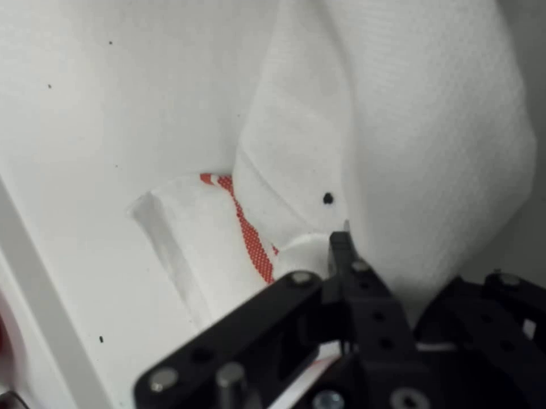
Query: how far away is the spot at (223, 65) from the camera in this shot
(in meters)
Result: 0.201 m.
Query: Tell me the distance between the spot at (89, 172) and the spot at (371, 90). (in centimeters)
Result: 22.8 cm.
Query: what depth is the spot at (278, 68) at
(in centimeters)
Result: 17.3 cm.
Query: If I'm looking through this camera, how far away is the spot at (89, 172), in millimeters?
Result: 289 mm.
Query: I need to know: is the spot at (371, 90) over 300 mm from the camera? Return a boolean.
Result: False
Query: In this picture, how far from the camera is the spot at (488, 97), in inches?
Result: 4.2 in.
